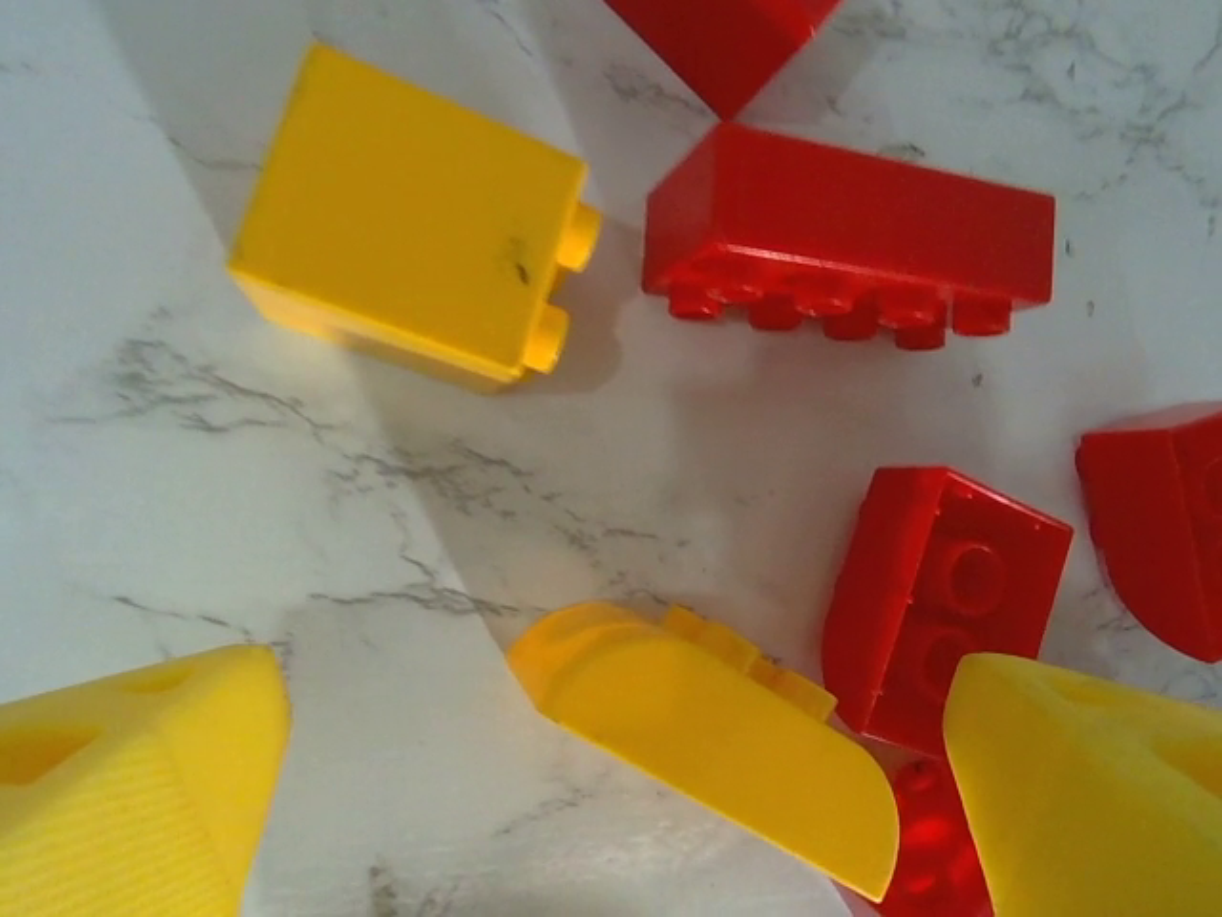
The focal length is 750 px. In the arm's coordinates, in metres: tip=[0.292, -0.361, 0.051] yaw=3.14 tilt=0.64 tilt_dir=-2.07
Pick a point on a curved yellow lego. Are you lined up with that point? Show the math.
Curved yellow lego: pixel (707, 734)
Spot straight below the gripper: (597, 673)
Offset right in the image ≈ 0.017 m
Offset up in the image ≈ -0.010 m
Image right, in the arm's axes = (cos(yaw), sin(yaw)) = (cos(3.14), sin(3.14)) = (-1.000, 0.002)
Image up, in the arm's axes = (-sin(yaw), cos(yaw)) = (-0.002, -1.000)
Move = offset right × image right + offset up × image up = 0.017 × (-1.000, 0.002) + (-0.010) × (-0.002, -1.000) = (-0.017, 0.010) m
Goal = tip + move = (0.292, -0.361) + (-0.017, 0.010) = (0.275, -0.351) m
Distance to move = √((-0.017)² + 0.010²) = 0.01972 m
Lined up (within 0.02 m)? 0.01972 < 0.02, so yes
